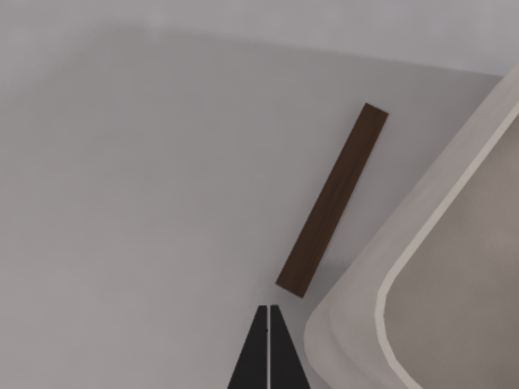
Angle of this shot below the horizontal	69 degrees
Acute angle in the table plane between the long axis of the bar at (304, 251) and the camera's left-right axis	62 degrees
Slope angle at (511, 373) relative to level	0 degrees
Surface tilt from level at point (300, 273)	0 degrees
